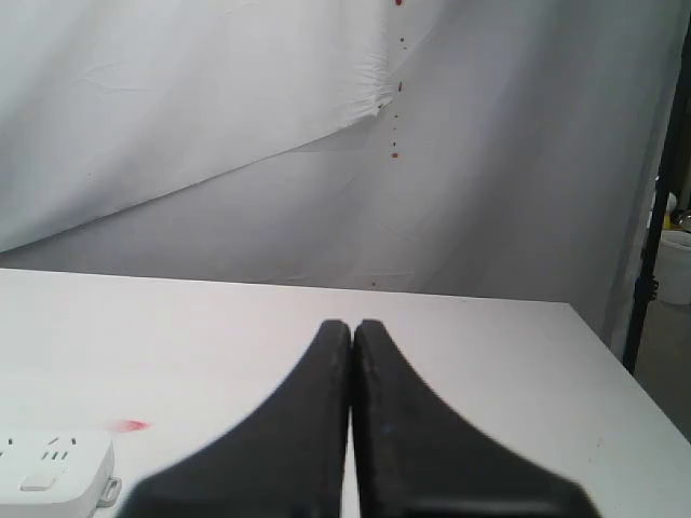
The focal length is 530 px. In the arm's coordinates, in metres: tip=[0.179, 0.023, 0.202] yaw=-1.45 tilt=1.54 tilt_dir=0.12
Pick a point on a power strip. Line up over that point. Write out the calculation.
Power strip: at (56, 474)
Going straight down, the gripper lands: below the picture
Offset right in the picture ≈ -0.173 m
Offset up in the picture ≈ 0.167 m
Picture right, in the arm's axes = (cos(yaw), sin(yaw)) = (cos(-1.45), sin(-1.45)) = (0.121, -0.993)
Picture up, in the arm's axes = (-sin(yaw), cos(yaw)) = (0.993, 0.121)
Move = offset right * picture right + offset up * picture up = -0.173 * (0.121, -0.993) + 0.167 * (0.993, 0.121) = (0.145, 0.192) m
New position = tip + move = (0.179, 0.023) + (0.145, 0.192) = (0.324, 0.215) m
Distance to move = sqrt(0.145^2 + 0.192^2) = 0.241 m
Lined up before moving (within 0.02 m)? 0.241 >= 0.02, so no
